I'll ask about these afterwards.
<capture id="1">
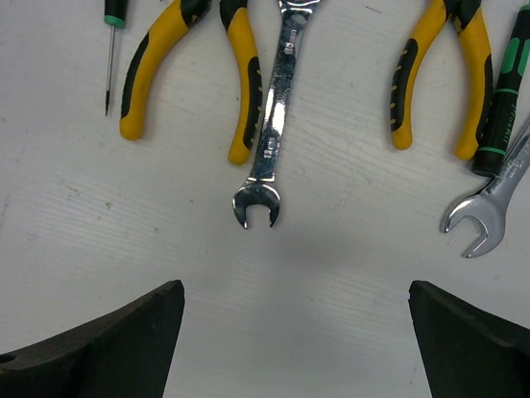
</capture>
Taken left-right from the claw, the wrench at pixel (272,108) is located 12 mm to the left.
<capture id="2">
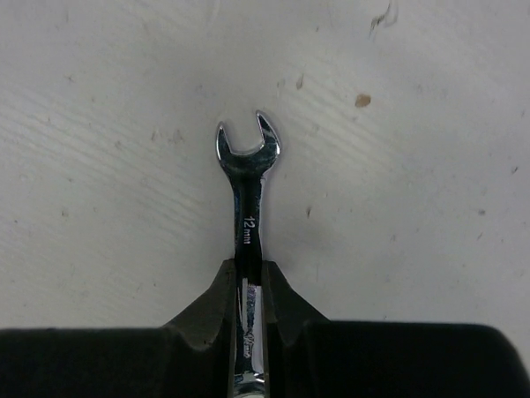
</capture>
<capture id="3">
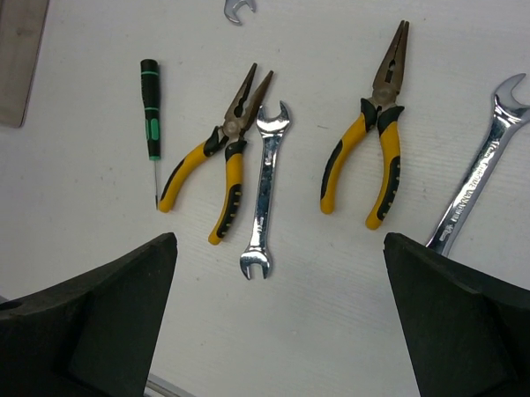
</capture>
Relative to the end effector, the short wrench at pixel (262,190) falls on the left.
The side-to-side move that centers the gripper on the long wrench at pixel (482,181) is 147 mm to the right.
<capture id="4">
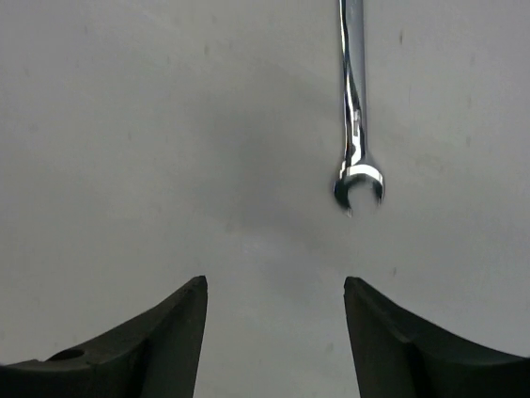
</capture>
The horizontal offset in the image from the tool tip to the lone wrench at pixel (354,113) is 44 mm to the right.
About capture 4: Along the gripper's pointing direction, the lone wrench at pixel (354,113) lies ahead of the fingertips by 98 mm.
